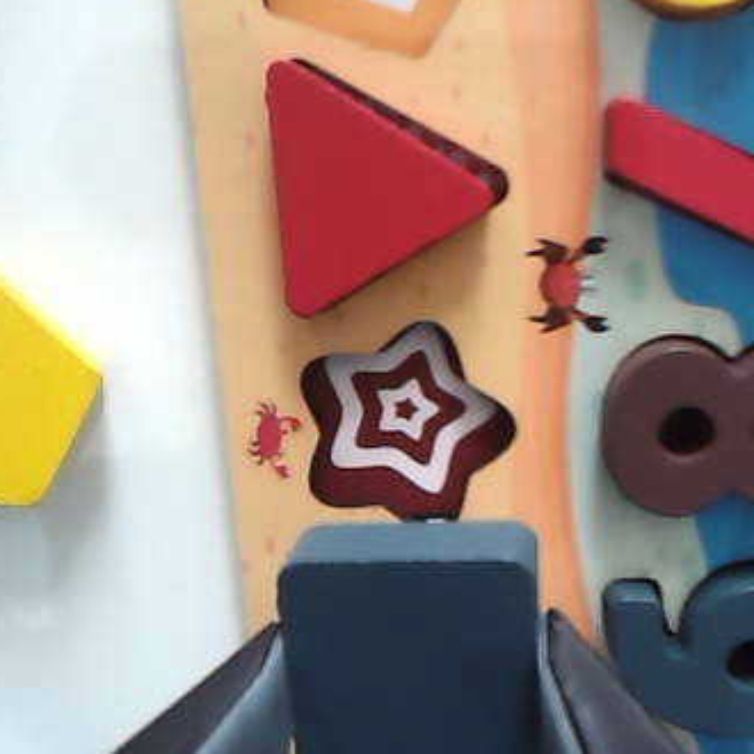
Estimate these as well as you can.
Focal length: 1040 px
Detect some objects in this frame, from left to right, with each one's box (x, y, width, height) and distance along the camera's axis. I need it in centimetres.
- red triangle block: [267, 59, 240, 259]; 15.0 cm
- brown star block: [302, 322, 214, 197]; 17.0 cm

